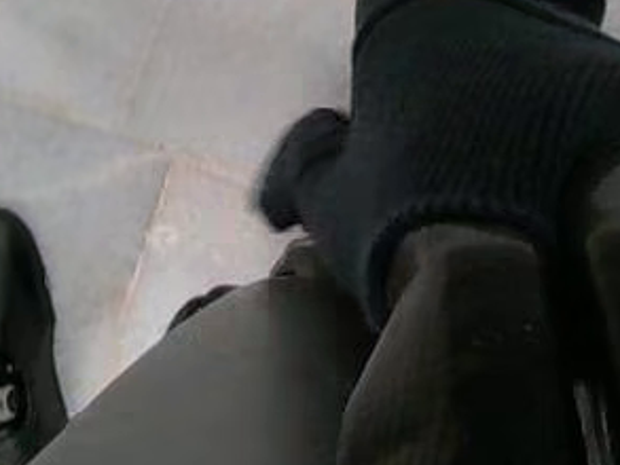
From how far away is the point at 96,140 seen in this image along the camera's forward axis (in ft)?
2.08

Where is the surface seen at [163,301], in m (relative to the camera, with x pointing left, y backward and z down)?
(0.105, -0.648, 0.049)

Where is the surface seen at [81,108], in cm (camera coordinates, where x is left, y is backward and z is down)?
(16.4, -63.3, -9.1)

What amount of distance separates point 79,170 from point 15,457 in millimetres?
207

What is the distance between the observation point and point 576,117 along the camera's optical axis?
9.3 cm

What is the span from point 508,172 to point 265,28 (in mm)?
544

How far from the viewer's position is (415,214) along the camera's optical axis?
0.09m

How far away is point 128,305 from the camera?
0.65 metres

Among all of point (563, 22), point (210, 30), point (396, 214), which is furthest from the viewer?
point (210, 30)

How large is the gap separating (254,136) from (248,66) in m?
0.05

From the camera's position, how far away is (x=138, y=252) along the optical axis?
644 millimetres

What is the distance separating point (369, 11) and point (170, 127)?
19.65 inches

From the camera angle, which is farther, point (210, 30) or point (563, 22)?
point (210, 30)

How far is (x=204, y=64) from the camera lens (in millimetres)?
618

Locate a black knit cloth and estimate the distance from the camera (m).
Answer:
(489, 81), 0.099 m

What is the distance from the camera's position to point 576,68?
99mm

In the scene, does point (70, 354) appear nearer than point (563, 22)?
No

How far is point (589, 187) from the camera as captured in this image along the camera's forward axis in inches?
3.34
